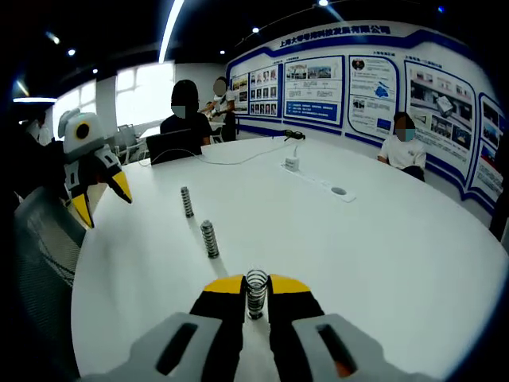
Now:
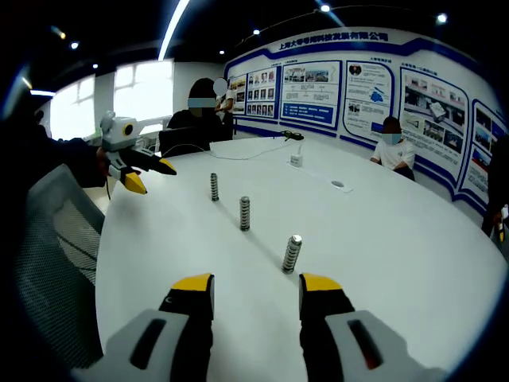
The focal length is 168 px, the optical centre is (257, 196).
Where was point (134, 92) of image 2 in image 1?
[135, 95]
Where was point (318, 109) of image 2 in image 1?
[322, 106]
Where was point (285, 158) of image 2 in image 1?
[280, 161]
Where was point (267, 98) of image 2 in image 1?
[270, 96]
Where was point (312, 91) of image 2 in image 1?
[316, 88]
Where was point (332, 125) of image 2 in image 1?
[337, 122]
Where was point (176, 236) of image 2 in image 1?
[144, 258]
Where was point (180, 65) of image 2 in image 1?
[181, 67]
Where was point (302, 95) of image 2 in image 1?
[305, 92]
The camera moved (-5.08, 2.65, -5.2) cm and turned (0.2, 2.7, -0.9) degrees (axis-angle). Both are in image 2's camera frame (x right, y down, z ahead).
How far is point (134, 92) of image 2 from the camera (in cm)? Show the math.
Same point in image 1: (135, 95)
Lens distortion: too large to triangulate
Estimated depth ≈ 275.8 cm
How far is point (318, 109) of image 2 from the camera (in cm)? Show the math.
Same point in image 1: (322, 106)
Lens distortion: too large to triangulate
Estimated depth ≈ 211.0 cm
